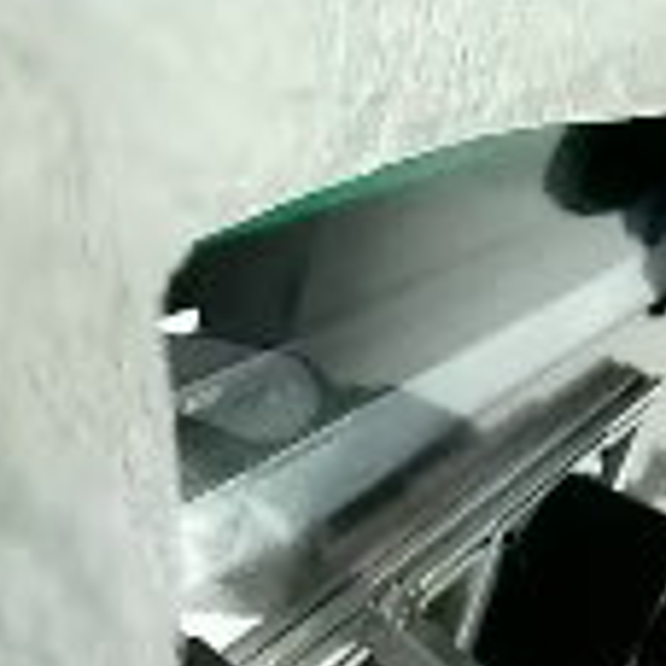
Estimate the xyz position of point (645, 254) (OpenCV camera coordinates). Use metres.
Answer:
(0.156, -0.039, 0.738)

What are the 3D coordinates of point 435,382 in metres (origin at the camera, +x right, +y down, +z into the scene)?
(0.038, 0.019, 0.530)

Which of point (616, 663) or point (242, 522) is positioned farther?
point (616, 663)

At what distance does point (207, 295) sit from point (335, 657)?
0.601ft

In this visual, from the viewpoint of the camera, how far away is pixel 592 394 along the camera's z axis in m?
0.766

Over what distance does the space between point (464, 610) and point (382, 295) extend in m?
0.213

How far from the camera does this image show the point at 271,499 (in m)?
0.437

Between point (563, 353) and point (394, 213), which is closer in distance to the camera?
point (394, 213)

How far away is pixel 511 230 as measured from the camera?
1.852ft

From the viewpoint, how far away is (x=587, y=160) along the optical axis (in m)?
0.605

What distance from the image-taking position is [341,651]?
0.511 metres

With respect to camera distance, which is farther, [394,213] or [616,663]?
[616,663]

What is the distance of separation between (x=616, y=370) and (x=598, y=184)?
194mm

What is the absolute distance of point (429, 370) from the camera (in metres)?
0.525

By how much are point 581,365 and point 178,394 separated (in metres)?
0.379

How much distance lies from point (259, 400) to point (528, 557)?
10.67 inches

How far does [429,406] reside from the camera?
53.6 centimetres

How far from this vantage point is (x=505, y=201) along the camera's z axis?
0.545 meters

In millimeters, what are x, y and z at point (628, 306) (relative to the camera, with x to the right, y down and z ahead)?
(151, -13, 750)

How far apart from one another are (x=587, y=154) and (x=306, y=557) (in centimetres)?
21.6

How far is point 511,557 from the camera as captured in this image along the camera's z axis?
0.659m
